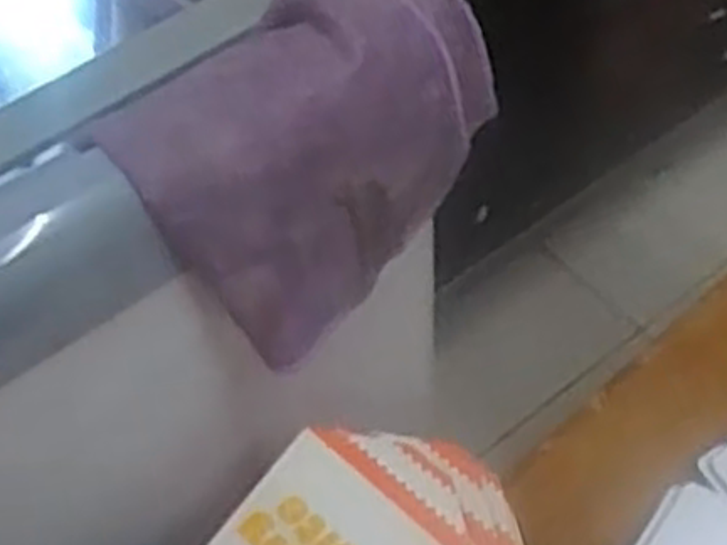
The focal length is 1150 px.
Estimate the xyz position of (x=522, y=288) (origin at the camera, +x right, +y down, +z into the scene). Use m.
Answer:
(0.178, 0.018, 1.284)

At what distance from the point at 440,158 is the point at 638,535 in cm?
32.3

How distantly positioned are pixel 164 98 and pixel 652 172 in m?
1.022

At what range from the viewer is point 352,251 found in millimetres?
504

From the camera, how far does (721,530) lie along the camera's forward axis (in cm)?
70.7

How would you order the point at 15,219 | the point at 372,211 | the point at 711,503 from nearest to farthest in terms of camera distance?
the point at 15,219 < the point at 372,211 < the point at 711,503

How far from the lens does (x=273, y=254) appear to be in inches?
18.77

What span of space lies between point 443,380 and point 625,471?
50.6 cm

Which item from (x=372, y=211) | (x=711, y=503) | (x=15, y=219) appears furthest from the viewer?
(x=711, y=503)

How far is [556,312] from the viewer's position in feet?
4.295

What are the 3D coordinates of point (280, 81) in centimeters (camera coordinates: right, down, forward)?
(-3.3, -7.7, 46.1)

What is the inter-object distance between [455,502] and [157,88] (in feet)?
0.741

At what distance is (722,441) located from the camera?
749 millimetres

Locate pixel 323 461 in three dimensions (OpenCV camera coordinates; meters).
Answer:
(-0.018, 0.087, 0.529)

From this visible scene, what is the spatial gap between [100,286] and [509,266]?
861 mm

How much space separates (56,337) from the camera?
1.494ft

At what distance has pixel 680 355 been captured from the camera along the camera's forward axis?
0.781m

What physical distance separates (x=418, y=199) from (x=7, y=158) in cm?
17.7

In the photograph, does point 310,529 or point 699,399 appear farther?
point 699,399

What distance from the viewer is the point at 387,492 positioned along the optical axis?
51.9 centimetres

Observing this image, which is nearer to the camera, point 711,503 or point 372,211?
point 372,211

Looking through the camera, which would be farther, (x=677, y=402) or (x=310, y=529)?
(x=677, y=402)

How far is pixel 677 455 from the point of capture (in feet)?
2.435
